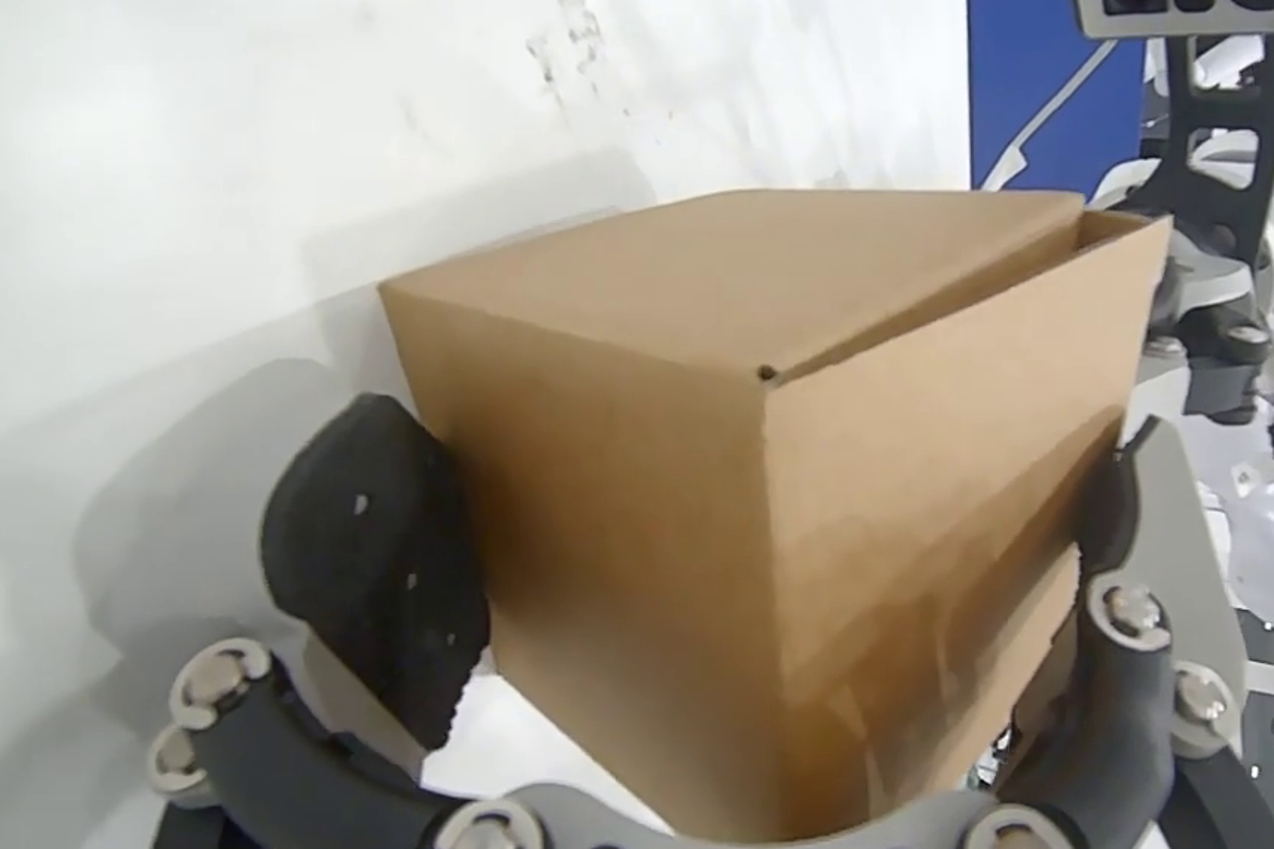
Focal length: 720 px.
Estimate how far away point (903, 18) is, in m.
0.35
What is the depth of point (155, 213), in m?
0.08
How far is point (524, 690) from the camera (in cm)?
12.3
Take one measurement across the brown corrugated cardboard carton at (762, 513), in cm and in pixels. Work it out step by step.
Physical size ≈ 10.5 cm
Edges: (488, 585), (1120, 421)
Size in pixels = √((1120 - 488)² + (585 - 421)²) = 653 px
